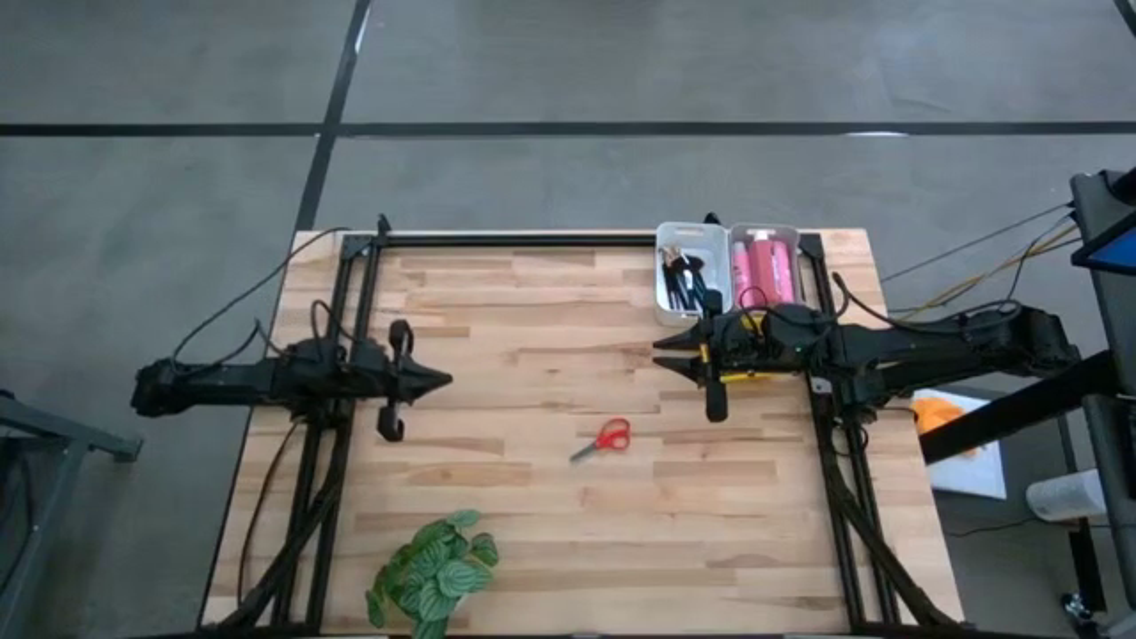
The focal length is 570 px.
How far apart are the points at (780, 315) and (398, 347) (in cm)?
56.7
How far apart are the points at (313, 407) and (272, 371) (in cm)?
8.5
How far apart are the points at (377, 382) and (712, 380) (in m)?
0.479
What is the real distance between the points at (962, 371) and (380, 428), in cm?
82.3
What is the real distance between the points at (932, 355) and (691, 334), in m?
0.309
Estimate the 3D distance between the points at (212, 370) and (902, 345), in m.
0.990
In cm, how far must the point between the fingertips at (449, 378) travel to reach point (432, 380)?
2.8
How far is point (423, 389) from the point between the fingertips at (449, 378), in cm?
4.4
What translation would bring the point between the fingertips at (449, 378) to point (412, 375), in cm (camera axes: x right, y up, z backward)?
-5.8, 0.6, 0.0
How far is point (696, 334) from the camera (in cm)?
81.0
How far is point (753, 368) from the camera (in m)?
0.786
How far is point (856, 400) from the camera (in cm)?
88.4
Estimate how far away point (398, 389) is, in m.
0.852
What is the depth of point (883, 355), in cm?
74.3
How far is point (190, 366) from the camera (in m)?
0.865
